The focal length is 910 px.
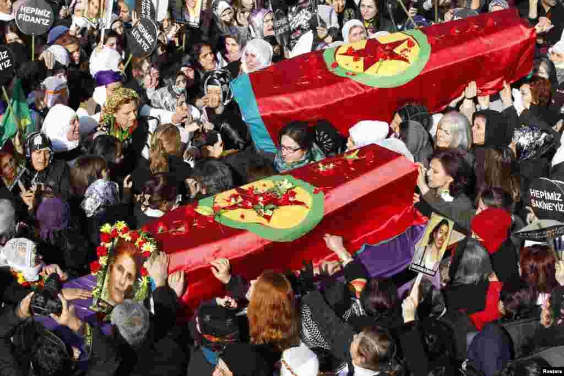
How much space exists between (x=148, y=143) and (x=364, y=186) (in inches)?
84.0

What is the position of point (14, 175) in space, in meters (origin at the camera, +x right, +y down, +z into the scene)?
(-1.93, -0.09, 6.58)

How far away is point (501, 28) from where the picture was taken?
7.98m

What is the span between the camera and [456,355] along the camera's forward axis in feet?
16.2

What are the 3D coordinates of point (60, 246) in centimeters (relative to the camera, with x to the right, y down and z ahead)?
(-144, 38, 589)

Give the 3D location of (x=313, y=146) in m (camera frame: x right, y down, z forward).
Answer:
(0.24, -0.32, 6.94)

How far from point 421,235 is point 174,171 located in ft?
6.32

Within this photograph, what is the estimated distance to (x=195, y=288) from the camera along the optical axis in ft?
17.7

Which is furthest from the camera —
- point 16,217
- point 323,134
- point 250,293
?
point 323,134

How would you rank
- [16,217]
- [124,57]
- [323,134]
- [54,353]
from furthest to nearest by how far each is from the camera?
[124,57] > [323,134] > [16,217] > [54,353]

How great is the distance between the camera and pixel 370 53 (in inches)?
303

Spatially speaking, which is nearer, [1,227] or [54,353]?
[54,353]

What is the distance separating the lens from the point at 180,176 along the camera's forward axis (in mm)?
6523

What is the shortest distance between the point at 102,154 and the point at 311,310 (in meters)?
2.53

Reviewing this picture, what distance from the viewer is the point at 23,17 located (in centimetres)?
846

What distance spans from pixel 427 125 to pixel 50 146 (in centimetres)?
299

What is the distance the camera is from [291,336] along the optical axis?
482cm

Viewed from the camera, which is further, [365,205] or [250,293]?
[365,205]

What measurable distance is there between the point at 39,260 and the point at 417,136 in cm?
298

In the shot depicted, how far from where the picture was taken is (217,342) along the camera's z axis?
4.64 metres

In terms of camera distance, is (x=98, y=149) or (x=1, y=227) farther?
(x=98, y=149)

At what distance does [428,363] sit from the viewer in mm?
4574

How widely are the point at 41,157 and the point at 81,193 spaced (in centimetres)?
67
